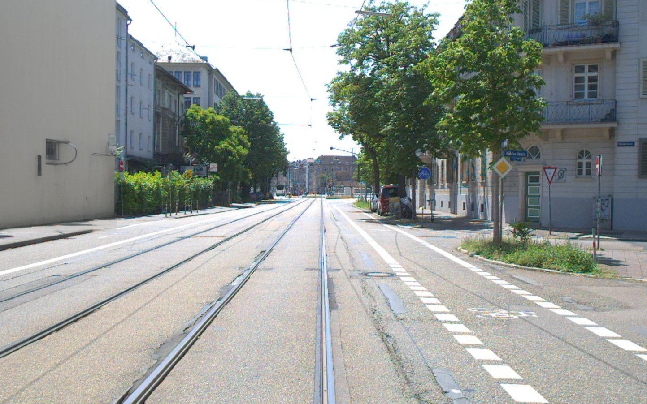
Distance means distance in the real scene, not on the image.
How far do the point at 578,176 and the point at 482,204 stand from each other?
28.5ft

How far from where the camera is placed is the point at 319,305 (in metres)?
10.1

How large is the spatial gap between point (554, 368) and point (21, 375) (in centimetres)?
469

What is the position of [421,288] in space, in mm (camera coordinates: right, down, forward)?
(1620, 1357, 11905)

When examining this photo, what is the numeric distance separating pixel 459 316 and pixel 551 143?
25861 millimetres

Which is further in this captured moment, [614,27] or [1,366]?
[614,27]

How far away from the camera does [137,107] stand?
66.2 meters

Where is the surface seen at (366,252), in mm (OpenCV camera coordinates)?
(1120, 1241, 18703)

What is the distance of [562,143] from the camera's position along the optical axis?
33.0 meters

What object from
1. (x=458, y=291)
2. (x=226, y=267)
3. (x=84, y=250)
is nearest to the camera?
(x=458, y=291)

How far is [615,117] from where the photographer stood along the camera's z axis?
3153 centimetres

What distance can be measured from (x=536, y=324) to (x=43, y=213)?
88.4 feet

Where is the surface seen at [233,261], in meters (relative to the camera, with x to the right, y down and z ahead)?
(-1.99, 1.26, 16.06)

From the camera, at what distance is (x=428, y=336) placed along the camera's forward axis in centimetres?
796

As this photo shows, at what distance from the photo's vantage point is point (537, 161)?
34.1m

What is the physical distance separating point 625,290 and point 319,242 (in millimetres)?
11358

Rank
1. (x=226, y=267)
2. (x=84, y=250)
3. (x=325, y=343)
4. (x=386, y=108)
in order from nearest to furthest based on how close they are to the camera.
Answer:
1. (x=325, y=343)
2. (x=226, y=267)
3. (x=84, y=250)
4. (x=386, y=108)

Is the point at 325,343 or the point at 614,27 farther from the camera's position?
the point at 614,27

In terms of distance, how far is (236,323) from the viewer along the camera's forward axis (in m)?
8.70

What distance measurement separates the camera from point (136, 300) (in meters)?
10.4

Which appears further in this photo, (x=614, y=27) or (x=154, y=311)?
(x=614, y=27)

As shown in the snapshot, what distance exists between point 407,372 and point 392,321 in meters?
2.60

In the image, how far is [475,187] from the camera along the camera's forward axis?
139 ft
